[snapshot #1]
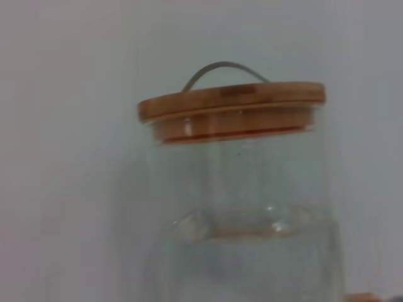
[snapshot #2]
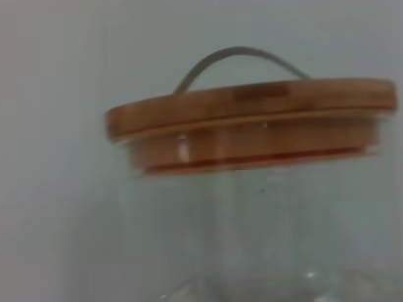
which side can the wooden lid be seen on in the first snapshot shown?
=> right
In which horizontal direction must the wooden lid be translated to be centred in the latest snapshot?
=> left
